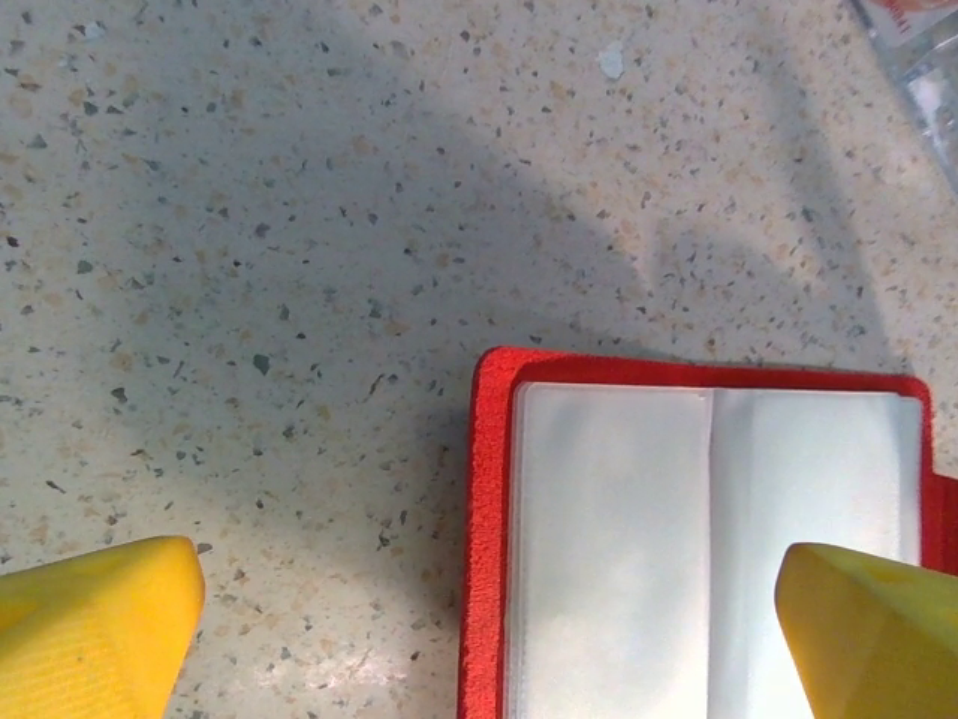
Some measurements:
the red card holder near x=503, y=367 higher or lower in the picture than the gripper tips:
higher
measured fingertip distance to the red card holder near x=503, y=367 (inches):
2
